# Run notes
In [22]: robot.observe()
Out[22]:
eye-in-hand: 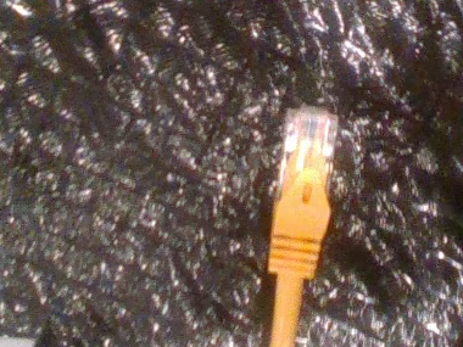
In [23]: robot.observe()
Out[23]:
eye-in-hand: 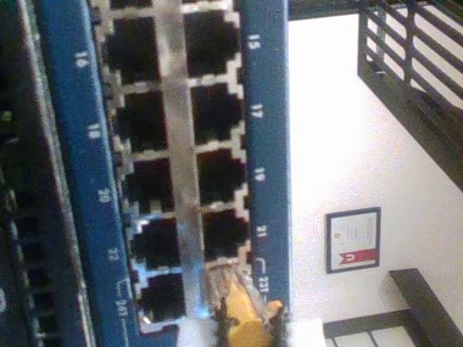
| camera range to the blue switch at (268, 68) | 14.4 centimeters |
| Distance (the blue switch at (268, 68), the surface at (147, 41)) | 2.4 centimeters |
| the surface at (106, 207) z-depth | 15.1 centimeters |
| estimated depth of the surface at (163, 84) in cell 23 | 14.1 centimeters |
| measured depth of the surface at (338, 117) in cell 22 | 17.0 centimeters |
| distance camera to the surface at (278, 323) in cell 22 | 17.9 centimeters |
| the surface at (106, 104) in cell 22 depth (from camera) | 16.8 centimeters |
